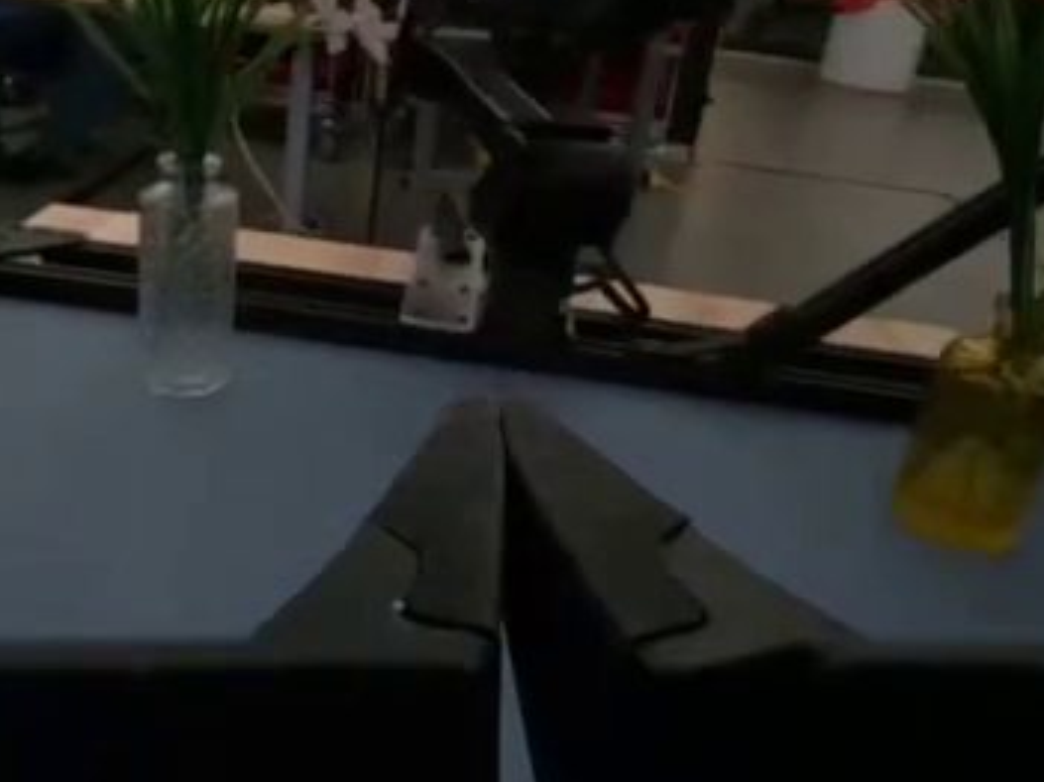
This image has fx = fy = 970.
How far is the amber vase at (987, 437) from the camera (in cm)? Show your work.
Actual span ≈ 10.9 cm
Endpoints: (949, 546), (1018, 350)
Apparent span = √((1018 - 949)² + (546 - 350)²) = 208 px
Depth = focal length × actual span / apparent span = 970 × 10.9 / 208 = 50.8 cm
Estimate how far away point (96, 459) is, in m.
0.49
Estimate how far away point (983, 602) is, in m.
0.46
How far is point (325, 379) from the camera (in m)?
0.59
